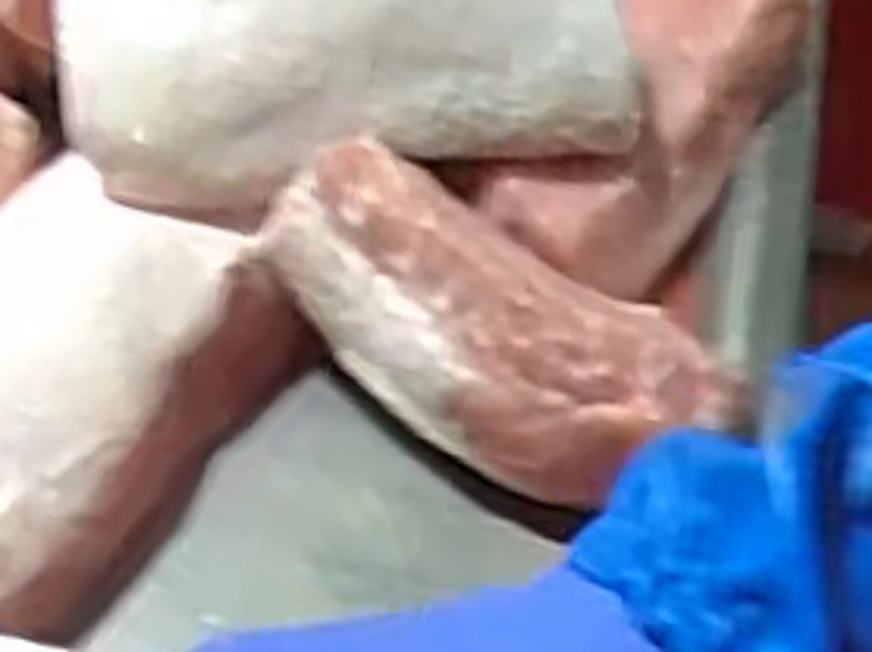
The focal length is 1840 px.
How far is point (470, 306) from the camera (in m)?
0.621
